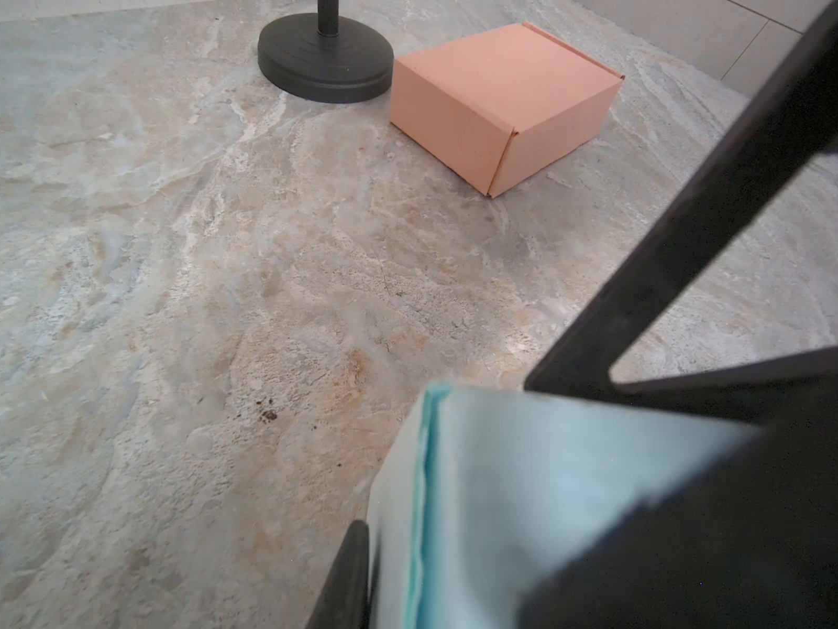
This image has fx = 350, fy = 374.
1. Is the round-based stand at (323,66) positioned to the left or right of the gripper in this frame?
Left.
2. Distance of the box at (502,97) from the gripper fingertips? Use millimeters.
249 mm.
3. In gripper-forward terms, how far away is the round-based stand at (323,66) from the tips? Use millimeters.
271 mm.
4. Is it an upward or downward move in the gripper's image to point at the round-based stand at (323,66)?
Up.
